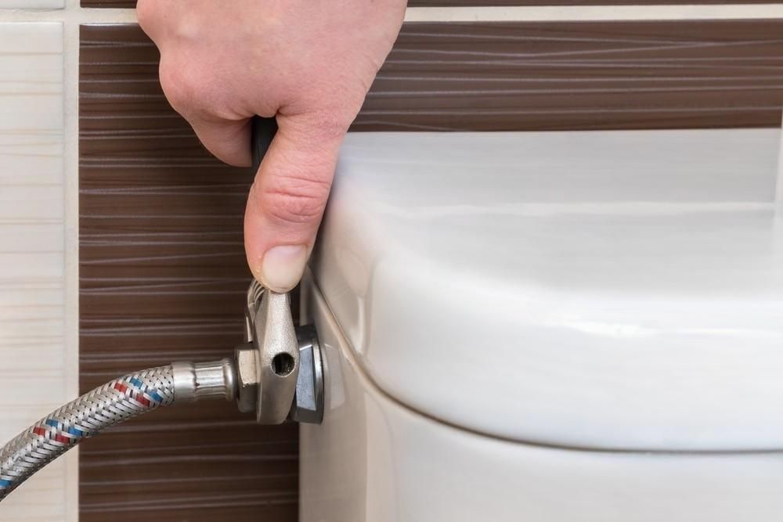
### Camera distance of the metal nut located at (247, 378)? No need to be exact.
0.45 meters

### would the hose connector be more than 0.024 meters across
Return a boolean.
false

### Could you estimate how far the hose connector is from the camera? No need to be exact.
0.46 meters

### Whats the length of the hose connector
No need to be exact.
0.02 meters

